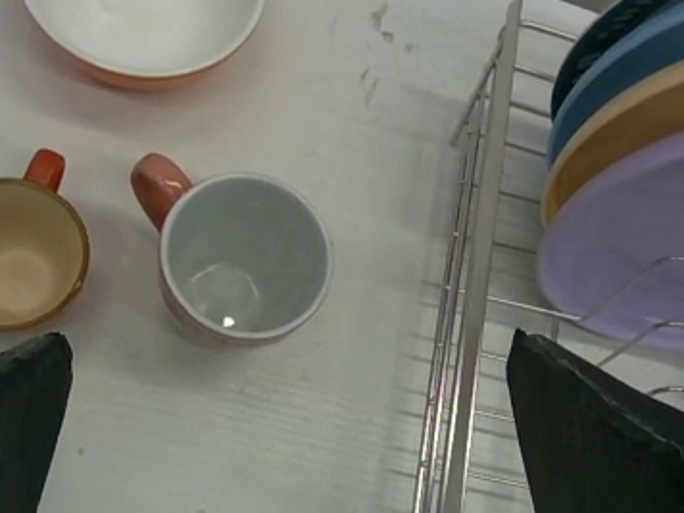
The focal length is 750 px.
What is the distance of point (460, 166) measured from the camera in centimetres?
43.3

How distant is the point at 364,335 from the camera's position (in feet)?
1.271

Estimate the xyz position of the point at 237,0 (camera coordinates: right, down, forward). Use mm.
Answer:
(-53, -129, 378)

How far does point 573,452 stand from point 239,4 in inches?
12.42

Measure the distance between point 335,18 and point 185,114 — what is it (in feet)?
0.363

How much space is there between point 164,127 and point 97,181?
4.6cm

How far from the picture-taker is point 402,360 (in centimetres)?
38.9

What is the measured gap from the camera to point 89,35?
1.249ft

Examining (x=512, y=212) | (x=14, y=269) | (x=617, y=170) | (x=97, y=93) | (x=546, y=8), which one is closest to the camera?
(x=617, y=170)

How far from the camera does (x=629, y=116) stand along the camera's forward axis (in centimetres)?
30.6

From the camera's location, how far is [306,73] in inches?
16.65

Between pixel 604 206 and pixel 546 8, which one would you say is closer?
pixel 604 206

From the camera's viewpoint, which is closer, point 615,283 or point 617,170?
point 617,170

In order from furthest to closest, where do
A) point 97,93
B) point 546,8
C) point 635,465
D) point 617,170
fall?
point 546,8 → point 97,93 → point 617,170 → point 635,465

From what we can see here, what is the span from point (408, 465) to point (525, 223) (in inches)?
6.05

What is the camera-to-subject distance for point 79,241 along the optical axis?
0.307 m

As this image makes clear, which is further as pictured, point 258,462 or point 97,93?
point 97,93

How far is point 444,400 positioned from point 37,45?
279 mm

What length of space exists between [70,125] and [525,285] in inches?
10.14

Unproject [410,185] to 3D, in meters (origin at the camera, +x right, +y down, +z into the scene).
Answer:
(0.038, -0.040, 0.421)

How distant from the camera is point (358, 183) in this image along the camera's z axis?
0.412 m

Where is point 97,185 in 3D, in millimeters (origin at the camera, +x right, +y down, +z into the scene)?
(-123, -36, 371)

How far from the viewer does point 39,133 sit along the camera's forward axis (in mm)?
371
